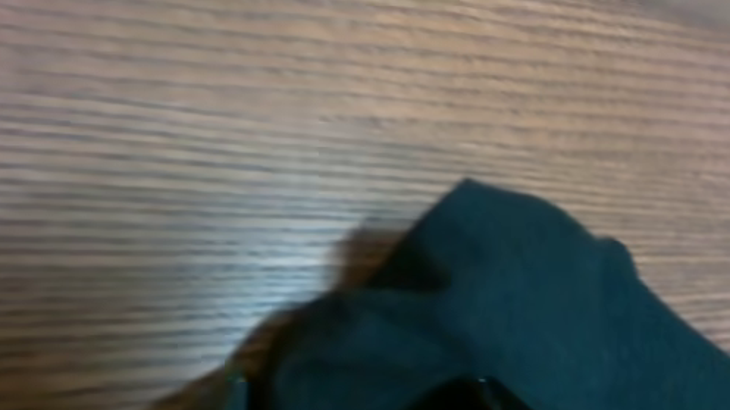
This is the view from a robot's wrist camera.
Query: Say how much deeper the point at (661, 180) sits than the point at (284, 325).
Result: 2.7 inches.
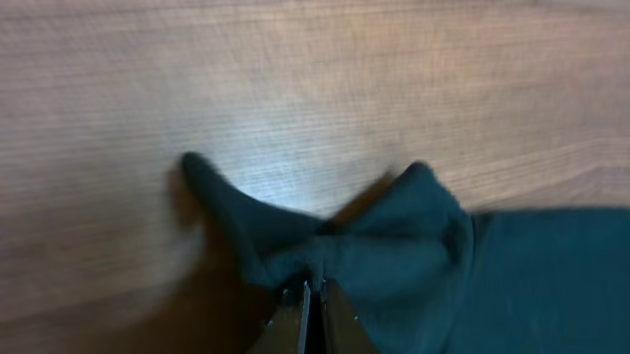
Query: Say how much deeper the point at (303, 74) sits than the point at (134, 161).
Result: 1.6 inches.
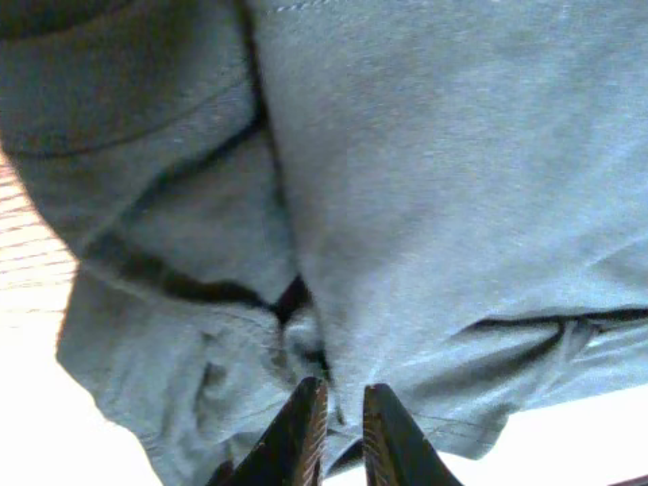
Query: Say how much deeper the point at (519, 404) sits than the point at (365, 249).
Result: 3.4 inches.
